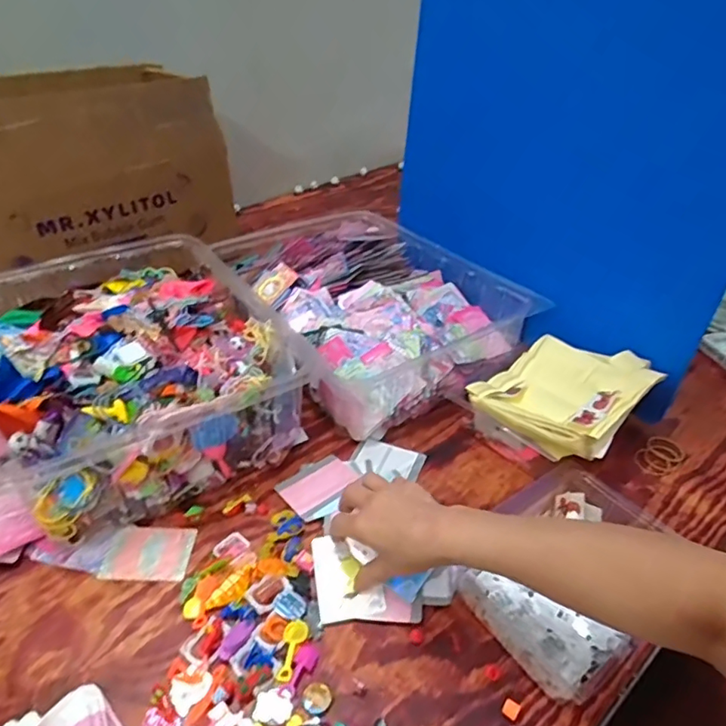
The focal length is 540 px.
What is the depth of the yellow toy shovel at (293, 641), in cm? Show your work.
Endpoints: (302, 620), (276, 681)
True size ≈ 5.9 cm
Size in the image = √((302 - 276)² + (681 - 620)²) = 66 px
Distance from the camera = focal length × true size / size in the image = 540 × 5.9 / 66 = 48.3 cm
